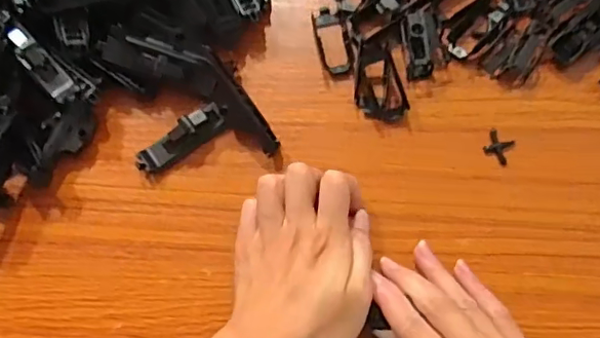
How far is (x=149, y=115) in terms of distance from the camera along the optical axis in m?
0.406

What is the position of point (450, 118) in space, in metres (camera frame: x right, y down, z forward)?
(0.100, -0.033, 0.389)

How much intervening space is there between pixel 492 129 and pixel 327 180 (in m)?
0.120

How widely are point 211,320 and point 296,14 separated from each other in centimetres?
21.5

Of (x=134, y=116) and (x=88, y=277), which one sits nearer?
(x=88, y=277)

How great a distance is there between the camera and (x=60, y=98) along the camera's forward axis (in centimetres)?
37.5

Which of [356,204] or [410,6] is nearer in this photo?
[356,204]

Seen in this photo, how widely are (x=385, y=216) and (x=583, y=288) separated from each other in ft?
0.418

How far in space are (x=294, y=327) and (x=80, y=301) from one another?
145 millimetres

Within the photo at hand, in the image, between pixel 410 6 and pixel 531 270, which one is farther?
pixel 410 6

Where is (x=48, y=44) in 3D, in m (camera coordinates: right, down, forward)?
(-0.160, -0.079, 0.387)

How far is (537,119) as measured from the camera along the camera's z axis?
0.388m

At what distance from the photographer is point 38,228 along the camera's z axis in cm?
38.4

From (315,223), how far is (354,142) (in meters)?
0.076

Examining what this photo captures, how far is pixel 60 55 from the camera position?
0.389 m

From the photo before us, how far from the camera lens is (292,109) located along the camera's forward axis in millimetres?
401

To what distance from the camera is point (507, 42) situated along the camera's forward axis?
40.4 centimetres

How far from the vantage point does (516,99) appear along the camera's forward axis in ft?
1.285

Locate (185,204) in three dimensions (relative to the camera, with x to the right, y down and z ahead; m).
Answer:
(-0.074, 0.023, 0.387)

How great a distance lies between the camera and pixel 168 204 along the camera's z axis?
0.388m

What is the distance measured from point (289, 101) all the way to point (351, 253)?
0.399 feet
